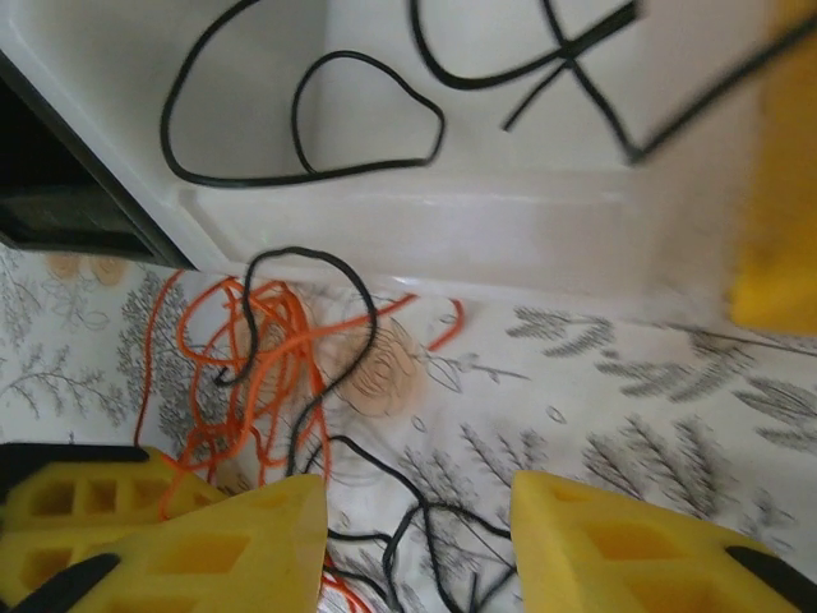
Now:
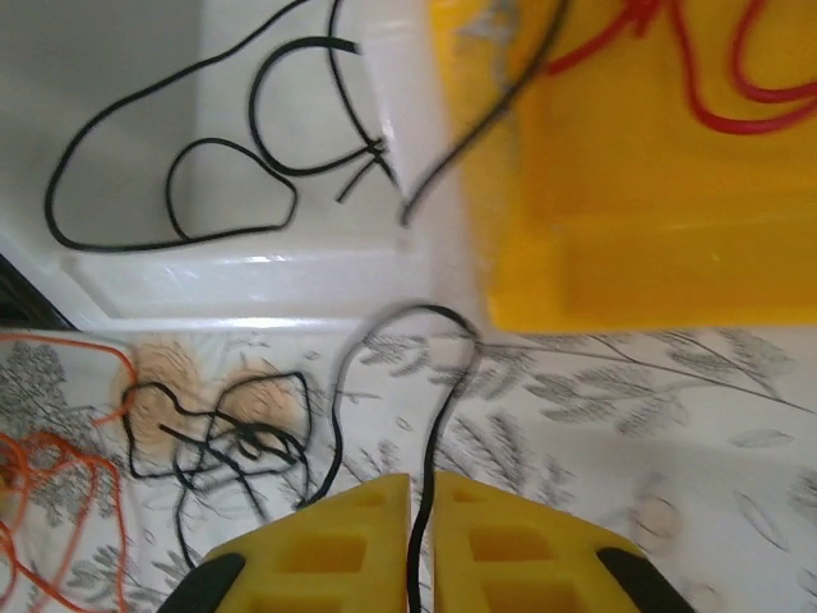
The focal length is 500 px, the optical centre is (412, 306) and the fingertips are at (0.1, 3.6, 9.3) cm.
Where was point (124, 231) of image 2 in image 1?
[244, 162]
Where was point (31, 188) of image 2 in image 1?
[149, 105]
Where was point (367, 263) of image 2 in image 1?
[548, 216]
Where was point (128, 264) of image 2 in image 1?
[249, 202]
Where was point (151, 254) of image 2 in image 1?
[274, 191]
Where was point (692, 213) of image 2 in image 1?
out of view
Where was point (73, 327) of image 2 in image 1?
[194, 268]
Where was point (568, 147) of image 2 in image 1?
out of view
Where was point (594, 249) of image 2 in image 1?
out of view
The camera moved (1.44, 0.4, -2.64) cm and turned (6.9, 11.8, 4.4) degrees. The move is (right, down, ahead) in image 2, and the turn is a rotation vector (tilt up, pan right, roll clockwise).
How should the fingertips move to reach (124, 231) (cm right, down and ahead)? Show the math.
In image 1: (244, 162)
Lens distortion: small
Corrected for the turn = (244, 162) rotated by (-6.9, -11.8, -4.4) degrees = (116, 233)
Parallax in x = 116 - 124 = -8 px, too small to triangulate
Estimated depth: about 15.0 cm
Right of the camera = (x - centre x) * depth / focal length = (124 - 412) * 15.0 / 500 = -8.6 cm
Down from the camera = (y - centre y) * depth / focal length = (231 - 306) * 15.0 / 500 = -2.2 cm
Offset = (right, down, depth) - fingertips = (-8.6, -2.2, 15.0) - (0.1, 3.6, 9.3) = (-8.7, -5.8, 5.7) cm
Would closing now pinch that exact spot? no
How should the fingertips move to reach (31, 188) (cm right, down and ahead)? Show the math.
In image 1: (149, 105)
Lens distortion: small, but the point shifts too little to triangulate reliably
Estimated depth: about 12.3 cm
Right of the camera = (x - centre x) * depth / focal length = (31 - 412) * 12.3 / 500 = -9.4 cm
Down from the camera = (y - centre y) * depth / focal length = (188 - 306) * 12.3 / 500 = -2.9 cm
Offset = (right, down, depth) - fingertips = (-9.4, -2.9, 12.3) - (0.1, 3.6, 9.3) = (-9.5, -6.5, 3.0) cm
Would closing now pinch that exact spot? no
